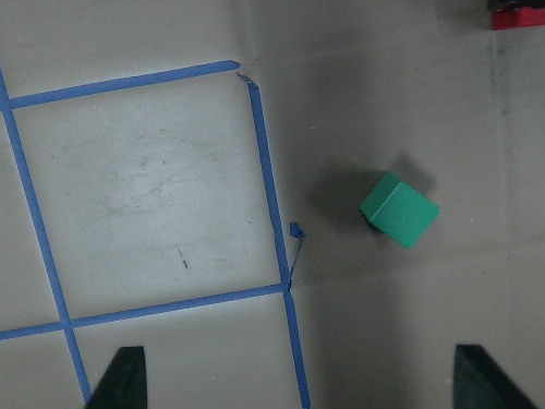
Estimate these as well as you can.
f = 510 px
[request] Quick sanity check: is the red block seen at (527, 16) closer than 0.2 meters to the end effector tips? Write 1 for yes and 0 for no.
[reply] 0
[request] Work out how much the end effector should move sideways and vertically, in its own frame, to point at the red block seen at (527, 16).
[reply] right 0.213 meters, then up 0.162 meters
